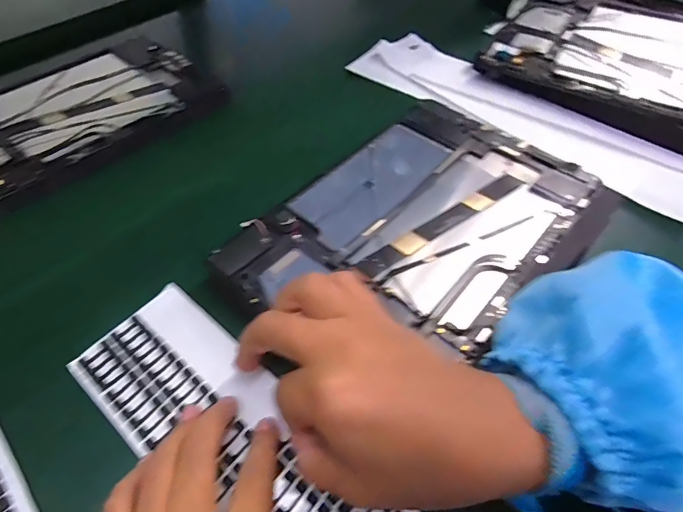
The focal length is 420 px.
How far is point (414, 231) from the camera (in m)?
0.268
